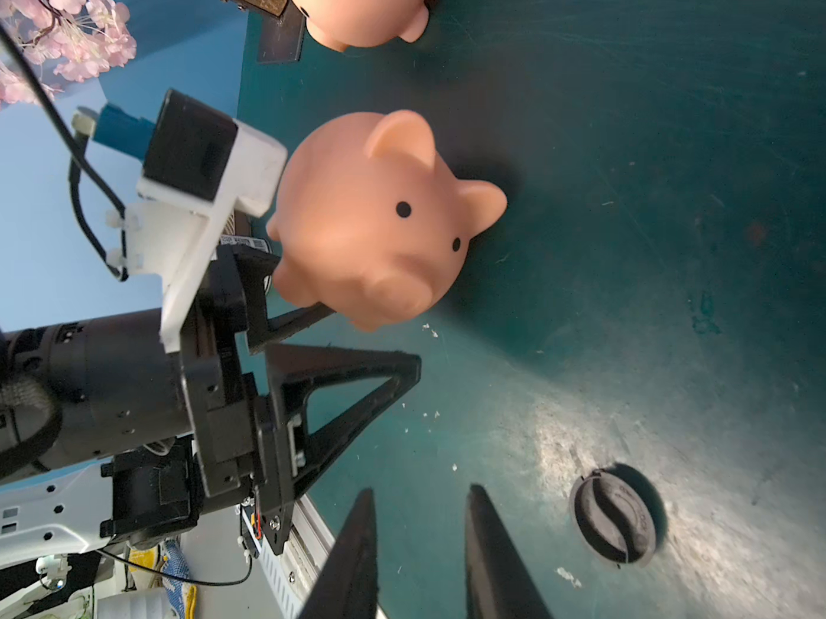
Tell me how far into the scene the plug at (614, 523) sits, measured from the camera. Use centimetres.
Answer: 17.3 cm.
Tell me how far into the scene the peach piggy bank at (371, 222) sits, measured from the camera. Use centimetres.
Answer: 17.8 cm.
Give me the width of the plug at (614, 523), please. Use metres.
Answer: 0.037 m.
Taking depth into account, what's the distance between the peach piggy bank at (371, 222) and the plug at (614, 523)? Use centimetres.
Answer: 16.2 cm.
